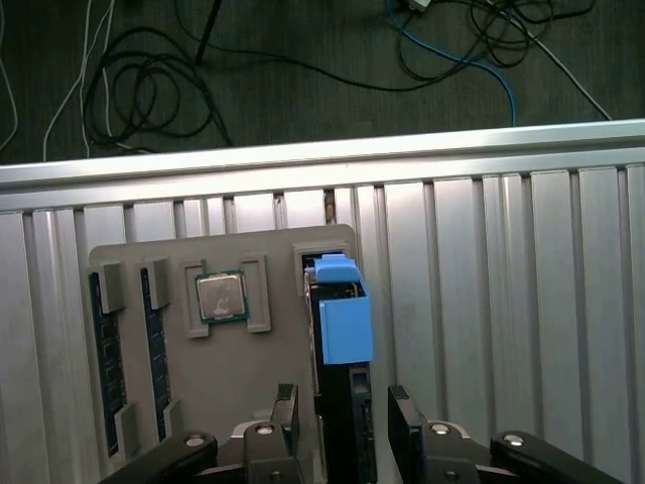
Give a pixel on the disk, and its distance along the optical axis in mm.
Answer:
(344, 323), 160 mm

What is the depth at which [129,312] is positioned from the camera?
31.1cm

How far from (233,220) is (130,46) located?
110.0 centimetres

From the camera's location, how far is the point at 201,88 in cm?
113.9

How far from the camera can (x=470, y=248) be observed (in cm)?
32.2

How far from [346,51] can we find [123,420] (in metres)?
1.113

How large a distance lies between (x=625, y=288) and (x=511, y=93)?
1.003 metres

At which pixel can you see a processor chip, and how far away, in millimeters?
(221, 294), 299 millimeters

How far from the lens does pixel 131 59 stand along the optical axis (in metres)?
1.139

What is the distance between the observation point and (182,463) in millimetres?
96

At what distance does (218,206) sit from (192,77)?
3.226 ft

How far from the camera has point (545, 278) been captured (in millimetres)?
324

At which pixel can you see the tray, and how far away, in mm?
[262, 372], 315 mm

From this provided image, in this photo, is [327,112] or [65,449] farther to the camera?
[327,112]

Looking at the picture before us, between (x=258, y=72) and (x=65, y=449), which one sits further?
(x=258, y=72)

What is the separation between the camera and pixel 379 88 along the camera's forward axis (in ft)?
3.756

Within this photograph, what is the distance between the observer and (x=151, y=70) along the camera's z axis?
3.736 feet

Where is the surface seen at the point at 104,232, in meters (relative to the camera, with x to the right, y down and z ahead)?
(-0.174, -0.012, 0.315)

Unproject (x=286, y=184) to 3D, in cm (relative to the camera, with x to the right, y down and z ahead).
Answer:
(-2.8, -5.0, 31.8)
